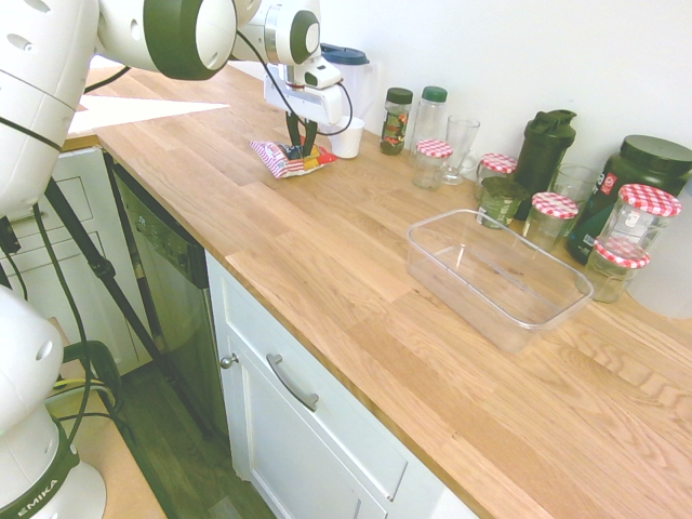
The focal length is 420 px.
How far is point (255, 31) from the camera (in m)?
0.71
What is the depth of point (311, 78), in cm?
81.6
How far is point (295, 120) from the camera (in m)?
0.94
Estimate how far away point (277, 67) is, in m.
0.90
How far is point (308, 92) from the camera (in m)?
0.86
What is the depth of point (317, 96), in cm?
85.4
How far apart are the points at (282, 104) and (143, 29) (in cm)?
59.2
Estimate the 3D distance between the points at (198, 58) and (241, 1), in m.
0.18
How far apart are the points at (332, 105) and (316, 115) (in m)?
0.05
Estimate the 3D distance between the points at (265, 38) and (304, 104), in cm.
18.7
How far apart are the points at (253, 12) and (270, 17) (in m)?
0.18
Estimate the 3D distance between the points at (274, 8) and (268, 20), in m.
0.02
